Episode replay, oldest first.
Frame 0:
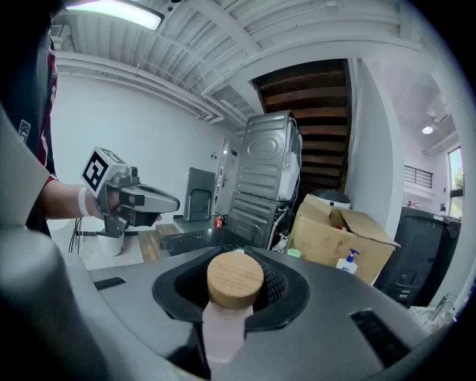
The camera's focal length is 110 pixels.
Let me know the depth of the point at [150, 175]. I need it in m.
1.66

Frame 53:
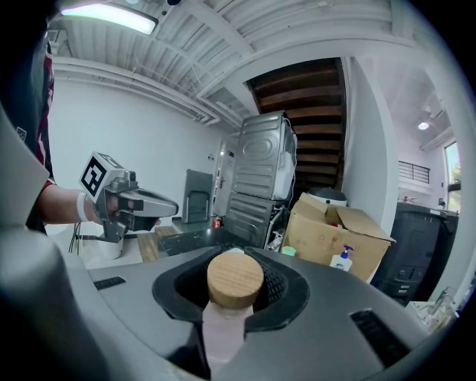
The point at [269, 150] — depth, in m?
0.96

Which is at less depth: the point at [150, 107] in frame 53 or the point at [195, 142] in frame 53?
point at [150, 107] in frame 53

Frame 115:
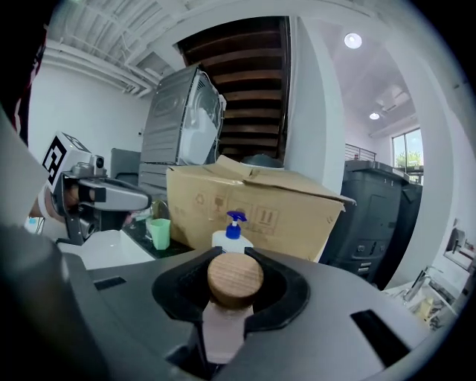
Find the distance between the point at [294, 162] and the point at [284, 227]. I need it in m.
0.99

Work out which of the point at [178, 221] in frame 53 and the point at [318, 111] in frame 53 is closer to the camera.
point at [318, 111] in frame 53

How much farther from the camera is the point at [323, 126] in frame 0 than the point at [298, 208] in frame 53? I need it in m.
0.59

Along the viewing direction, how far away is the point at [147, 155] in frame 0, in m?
1.57

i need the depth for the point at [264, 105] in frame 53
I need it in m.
1.47

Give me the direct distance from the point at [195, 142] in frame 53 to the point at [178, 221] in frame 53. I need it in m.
1.71

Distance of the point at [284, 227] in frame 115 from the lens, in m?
0.24

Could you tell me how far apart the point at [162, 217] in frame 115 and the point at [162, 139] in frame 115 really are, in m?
0.62

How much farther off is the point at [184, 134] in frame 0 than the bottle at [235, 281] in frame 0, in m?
1.93

